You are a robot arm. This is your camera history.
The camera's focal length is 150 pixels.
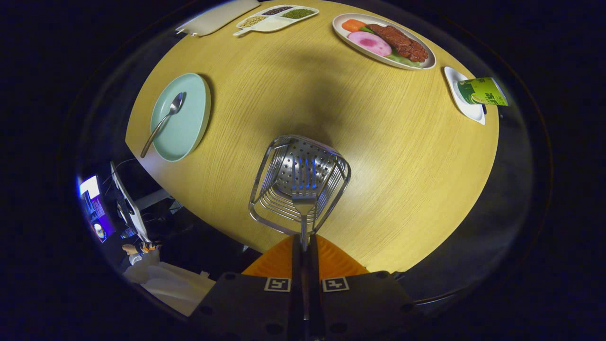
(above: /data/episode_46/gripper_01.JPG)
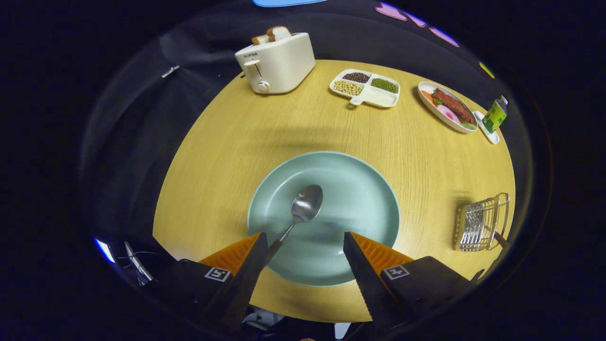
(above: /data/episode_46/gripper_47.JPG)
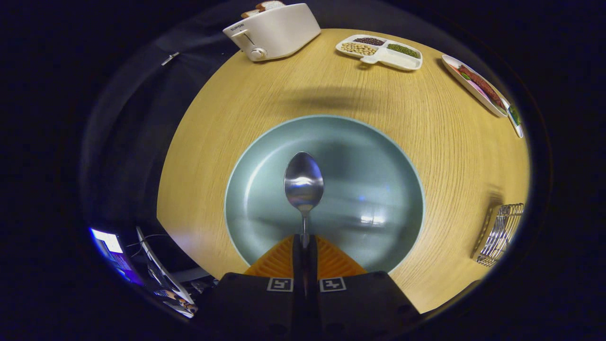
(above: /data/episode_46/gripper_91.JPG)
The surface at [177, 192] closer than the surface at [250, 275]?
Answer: No
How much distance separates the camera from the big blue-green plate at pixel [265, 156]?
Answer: 17 cm
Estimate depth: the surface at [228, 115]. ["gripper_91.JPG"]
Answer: 23 cm
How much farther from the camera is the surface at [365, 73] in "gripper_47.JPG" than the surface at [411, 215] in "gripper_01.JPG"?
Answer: 8 cm
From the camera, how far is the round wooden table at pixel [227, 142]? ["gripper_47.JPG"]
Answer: 29 cm
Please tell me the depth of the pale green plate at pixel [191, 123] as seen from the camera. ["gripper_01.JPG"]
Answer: 21 cm
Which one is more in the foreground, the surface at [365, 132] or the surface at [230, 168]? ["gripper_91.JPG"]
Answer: The surface at [365, 132]
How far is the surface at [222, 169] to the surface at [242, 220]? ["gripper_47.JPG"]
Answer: 12 cm
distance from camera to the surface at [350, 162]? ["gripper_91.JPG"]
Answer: 15 cm
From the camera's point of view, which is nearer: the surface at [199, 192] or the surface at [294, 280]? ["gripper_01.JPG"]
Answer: The surface at [294, 280]
